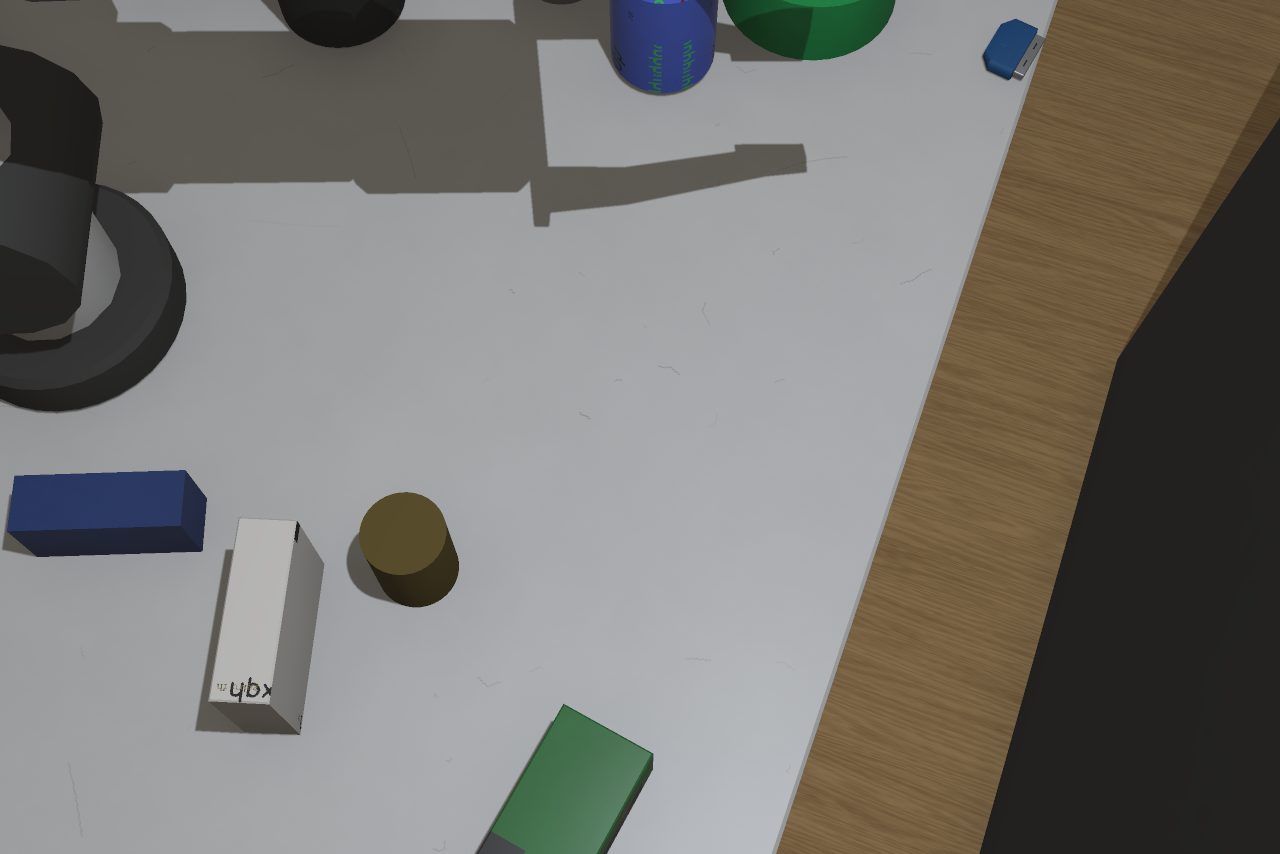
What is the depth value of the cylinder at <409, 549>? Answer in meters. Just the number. 0.71
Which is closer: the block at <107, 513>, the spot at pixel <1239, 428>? block at <107, 513>
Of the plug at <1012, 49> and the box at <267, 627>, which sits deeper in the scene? plug
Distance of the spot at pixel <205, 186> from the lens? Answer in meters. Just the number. 0.85
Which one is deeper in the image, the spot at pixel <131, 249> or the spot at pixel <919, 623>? spot at pixel <919, 623>
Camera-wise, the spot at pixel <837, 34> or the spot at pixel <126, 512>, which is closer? spot at pixel <126, 512>
